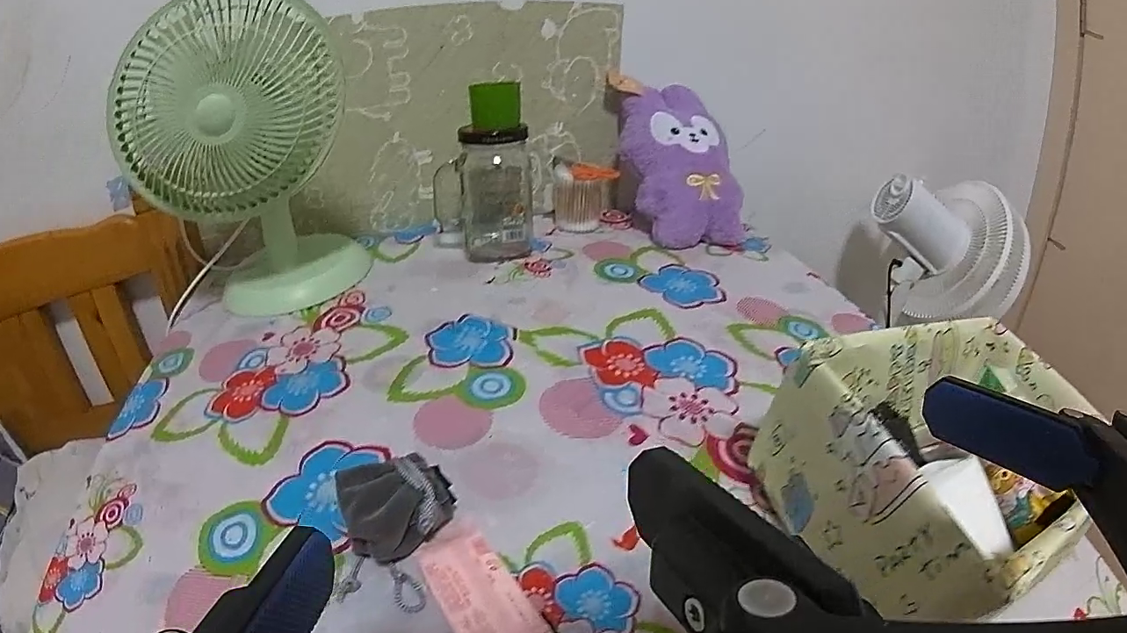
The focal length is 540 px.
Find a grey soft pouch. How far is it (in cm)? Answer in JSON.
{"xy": [398, 510], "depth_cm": 25.3}
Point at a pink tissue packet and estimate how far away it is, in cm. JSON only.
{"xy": [486, 602], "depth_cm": 23.5}
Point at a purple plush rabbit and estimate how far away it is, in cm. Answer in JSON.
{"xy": [683, 168], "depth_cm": 56.3}
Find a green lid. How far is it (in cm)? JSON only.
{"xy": [495, 107], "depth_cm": 47.8}
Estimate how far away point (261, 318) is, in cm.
47.9
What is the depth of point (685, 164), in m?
0.562
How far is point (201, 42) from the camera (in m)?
0.293
